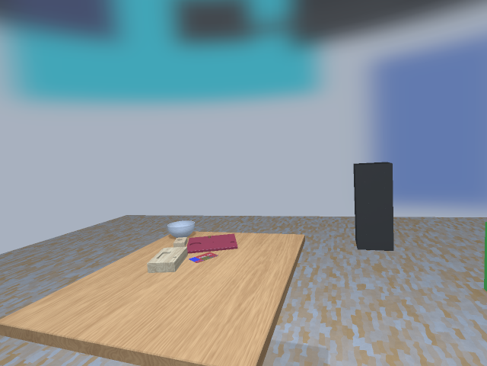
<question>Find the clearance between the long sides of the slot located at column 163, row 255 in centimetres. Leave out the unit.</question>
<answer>2.8</answer>
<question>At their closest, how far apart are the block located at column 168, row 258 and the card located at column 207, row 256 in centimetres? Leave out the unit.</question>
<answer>1.4</answer>
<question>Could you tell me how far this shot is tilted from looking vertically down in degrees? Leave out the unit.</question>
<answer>84</answer>
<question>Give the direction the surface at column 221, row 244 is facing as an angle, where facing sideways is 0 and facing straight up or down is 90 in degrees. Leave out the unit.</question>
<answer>89</answer>
